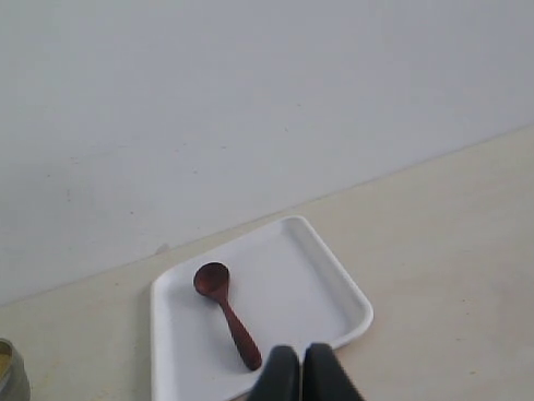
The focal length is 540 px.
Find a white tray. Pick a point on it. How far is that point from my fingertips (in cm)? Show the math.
Where the fingertips would meet: pixel (301, 382), depth ≈ 12.0 cm
White tray: pixel (295, 297), depth ≈ 51.5 cm
Forward = object depth - fingertip depth = 51.5 - 12.0 = 39.5 cm
Right of the fingertips ≈ -0.7 cm
Down from the fingertips ≈ 2.4 cm
Distance = √(forward² + right² + down²) = √(39.5² + (-0.7)² + 2.4²) = 39.6 cm
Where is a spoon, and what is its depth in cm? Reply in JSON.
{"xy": [212, 279], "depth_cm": 57.2}
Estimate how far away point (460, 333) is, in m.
0.405
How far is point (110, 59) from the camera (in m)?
0.585
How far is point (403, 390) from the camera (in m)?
0.375
